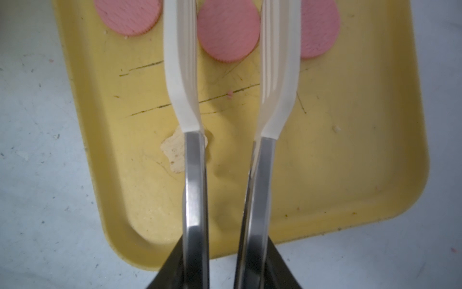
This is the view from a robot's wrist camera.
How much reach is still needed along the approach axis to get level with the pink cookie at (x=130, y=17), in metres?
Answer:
0.06 m
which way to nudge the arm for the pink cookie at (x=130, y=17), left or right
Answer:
left
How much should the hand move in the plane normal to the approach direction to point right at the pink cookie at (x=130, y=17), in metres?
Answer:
left by 0.06 m; up by 0.11 m
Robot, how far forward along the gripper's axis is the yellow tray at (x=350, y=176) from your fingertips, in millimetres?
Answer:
33 mm
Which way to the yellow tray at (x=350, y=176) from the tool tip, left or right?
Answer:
right
